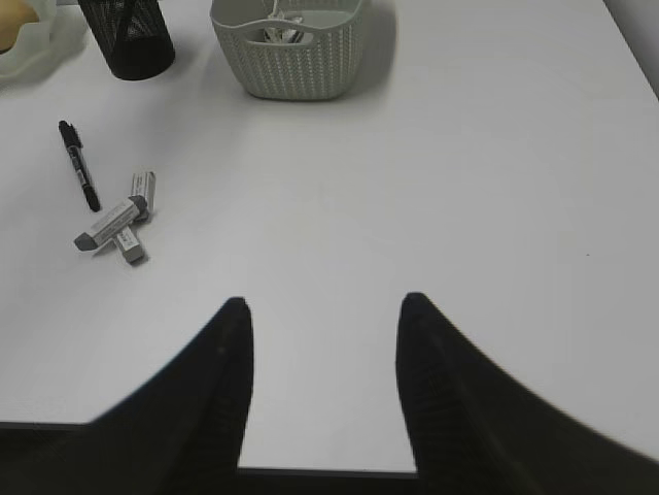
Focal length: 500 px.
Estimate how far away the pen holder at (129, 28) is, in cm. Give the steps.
Actual span ≈ 7.3 cm
Edge pixels: (99, 44), (163, 21)
Span in pixels = sqrt((163 - 99)^2 + (44 - 21)^2) = 68 px
Depth = focal length * actual span / span in pixels = 500 * 7.3 / 68 = 53.7 cm
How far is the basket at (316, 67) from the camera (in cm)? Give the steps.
Actual span ≈ 13.8 cm
Edge pixels: (222, 50), (362, 50)
Span in pixels = 362 - 222 = 140 px
Depth = focal length * actual span / span in pixels = 500 * 13.8 / 140 = 49.3 cm
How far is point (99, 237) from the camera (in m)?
0.419
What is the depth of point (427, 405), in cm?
9.5
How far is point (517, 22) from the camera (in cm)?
59.3
